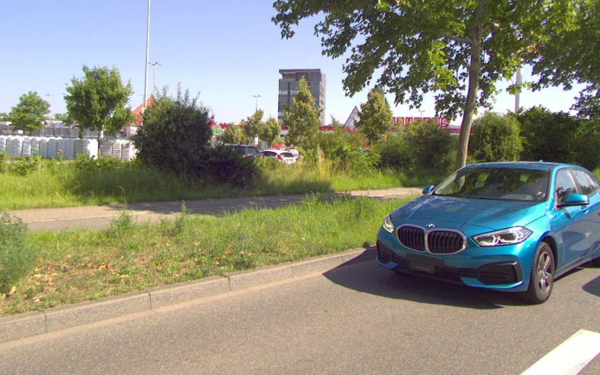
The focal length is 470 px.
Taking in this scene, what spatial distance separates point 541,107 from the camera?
39.6 meters

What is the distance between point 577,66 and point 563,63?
2.32 meters

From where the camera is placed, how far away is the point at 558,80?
25.6 m

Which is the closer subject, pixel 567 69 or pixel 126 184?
pixel 126 184

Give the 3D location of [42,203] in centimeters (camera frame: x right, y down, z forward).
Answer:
(-639, 41, 1107)

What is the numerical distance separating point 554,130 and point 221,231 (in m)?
35.5

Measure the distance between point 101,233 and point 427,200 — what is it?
17.4 feet

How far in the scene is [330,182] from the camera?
1919cm

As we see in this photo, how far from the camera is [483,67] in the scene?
1533 centimetres

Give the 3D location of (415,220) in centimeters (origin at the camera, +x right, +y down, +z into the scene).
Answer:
(130, 36, 560)

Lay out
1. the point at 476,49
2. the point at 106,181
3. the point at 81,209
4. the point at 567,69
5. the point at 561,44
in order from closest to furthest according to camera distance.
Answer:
the point at 81,209, the point at 106,181, the point at 476,49, the point at 561,44, the point at 567,69

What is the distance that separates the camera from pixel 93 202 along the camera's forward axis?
11981 millimetres

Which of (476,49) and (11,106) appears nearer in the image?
(476,49)

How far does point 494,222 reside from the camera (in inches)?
203

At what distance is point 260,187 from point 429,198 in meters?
11.4

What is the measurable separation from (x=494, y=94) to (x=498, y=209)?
36.0ft

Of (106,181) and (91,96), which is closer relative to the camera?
(106,181)

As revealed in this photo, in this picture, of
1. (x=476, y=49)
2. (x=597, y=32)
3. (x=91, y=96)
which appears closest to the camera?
(x=476, y=49)

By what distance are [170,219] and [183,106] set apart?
778 centimetres

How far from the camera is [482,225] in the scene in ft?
16.8

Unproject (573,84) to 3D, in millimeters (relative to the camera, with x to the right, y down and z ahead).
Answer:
(14526, -5334, 26835)

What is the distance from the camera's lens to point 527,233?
5.14 m

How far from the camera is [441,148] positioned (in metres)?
27.5
